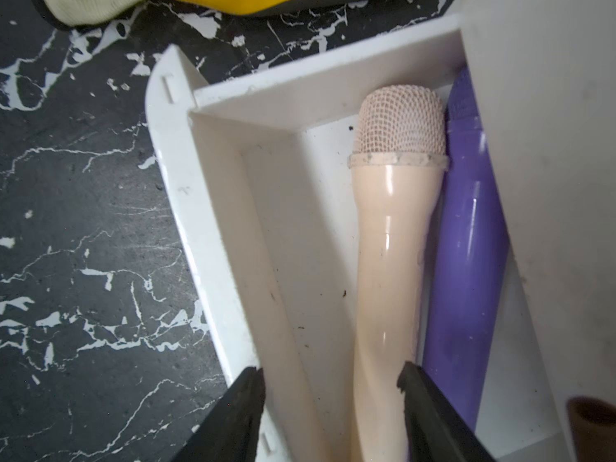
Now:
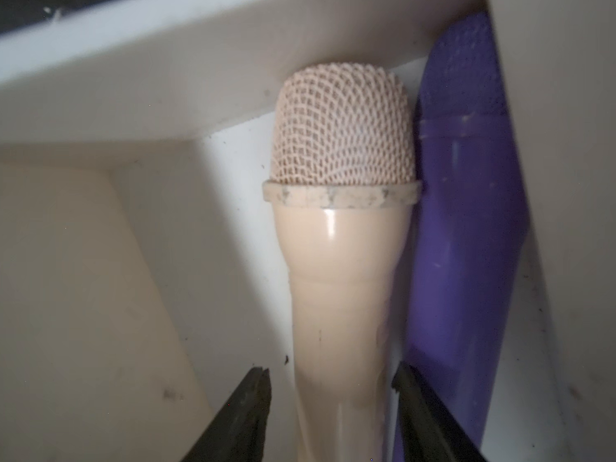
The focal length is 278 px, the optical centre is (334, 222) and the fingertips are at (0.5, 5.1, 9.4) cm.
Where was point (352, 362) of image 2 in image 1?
[402, 273]
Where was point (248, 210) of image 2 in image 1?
[326, 182]
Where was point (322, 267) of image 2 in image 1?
[386, 205]
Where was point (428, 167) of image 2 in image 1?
[453, 149]
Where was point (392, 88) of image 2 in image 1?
[434, 99]
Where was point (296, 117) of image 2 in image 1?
[377, 114]
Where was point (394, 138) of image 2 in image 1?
[434, 127]
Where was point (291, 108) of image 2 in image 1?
[374, 109]
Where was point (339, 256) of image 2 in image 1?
[399, 196]
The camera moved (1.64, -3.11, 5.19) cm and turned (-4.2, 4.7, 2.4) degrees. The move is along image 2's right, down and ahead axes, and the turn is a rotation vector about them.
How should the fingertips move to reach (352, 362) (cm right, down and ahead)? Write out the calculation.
In image 1: (402, 273)
Lens distortion: small
Corrected for the turn = (402, 273) rotated by (4.2, -4.7, -2.4) degrees = (379, 249)
Disparity in y = 249 - 362 = -113 px
Pixels from centre = 249 - 222 = 27 px
Depth = (focal length * move down - pixels from centre * move ahead) / disparity = (278 * (-3.11) - 27 * 5.19) / (-113) = (-864.58 - 140.13) / (-113) = -1004.71 / (-113) = 8.9 cm
Right of the camera: about 0.6 cm
Down from the camera: about 4.2 cm
Offset = (right, down, depth) - fingertips = (0.6, 4.2, 8.9) - (0.5, 5.1, 9.4) = (0.1, -0.9, -0.5) cm
Is that point where the fingertips would close? maybe
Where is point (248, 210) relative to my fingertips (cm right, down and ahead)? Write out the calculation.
In image 1: (326, 182)
Lens distortion: small
Corrected for the turn = (326, 182) rotated by (4.2, -4.7, -2.4) degrees = (301, 161)
Disparity in x = 301 - 248 = 53 px
Pixels from centre = 301 - 334 = -33 px
Depth = (focal length * move right - pixels from centre * move ahead) / disparity = (278 * 1.64 - (-33) * 5.19) / 53 = (455.92 - (-171.27)) / 53 = 627.19 / 53 = 11.8 cm
Right of the camera = (x - centre x) * depth / focal length = (248 - 334) * 11.8 / 278 = -3.7 cm
Down from the camera = (y - centre y) * depth / focal length = (210 - 222) * 11.8 / 278 = -0.5 cm
Offset = (right, down, depth) - fingertips = (-3.7, -0.5, 11.8) - (0.5, 5.1, 9.4) = (-4.2, -5.6, 2.4) cm
Is that point where the fingertips would close? no
